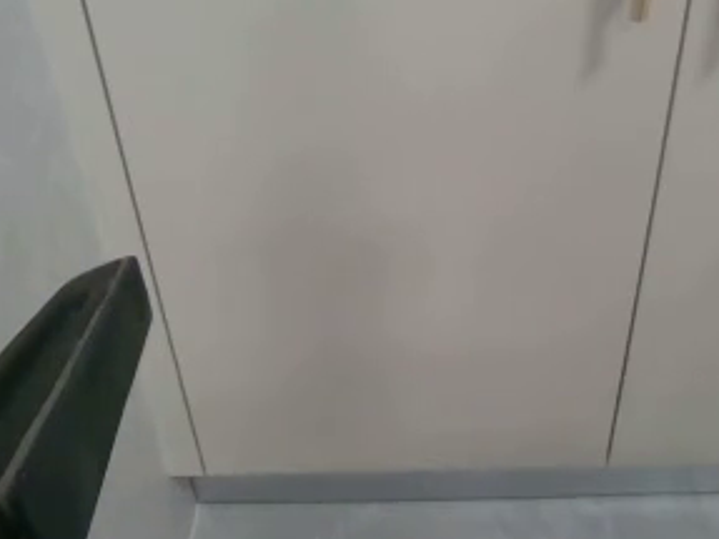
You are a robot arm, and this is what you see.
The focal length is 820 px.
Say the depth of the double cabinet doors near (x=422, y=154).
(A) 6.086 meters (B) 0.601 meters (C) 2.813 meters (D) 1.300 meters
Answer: (B) 0.601 meters
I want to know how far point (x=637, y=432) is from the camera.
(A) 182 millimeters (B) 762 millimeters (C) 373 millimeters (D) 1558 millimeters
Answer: (B) 762 millimeters
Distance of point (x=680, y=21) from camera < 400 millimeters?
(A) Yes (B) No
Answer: (B) No
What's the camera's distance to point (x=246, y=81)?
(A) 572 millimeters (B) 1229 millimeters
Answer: (A) 572 millimeters
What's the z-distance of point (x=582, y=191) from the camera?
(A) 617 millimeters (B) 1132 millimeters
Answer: (A) 617 millimeters
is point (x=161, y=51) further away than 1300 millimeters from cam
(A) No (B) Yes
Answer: (A) No
